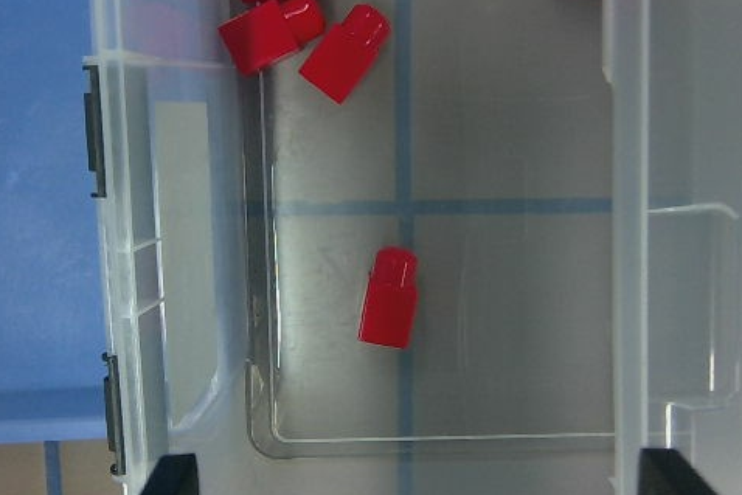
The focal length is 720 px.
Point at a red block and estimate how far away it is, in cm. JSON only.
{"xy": [342, 58], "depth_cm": 41.1}
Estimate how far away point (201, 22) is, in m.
0.376
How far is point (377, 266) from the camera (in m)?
0.456
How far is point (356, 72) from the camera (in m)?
0.413
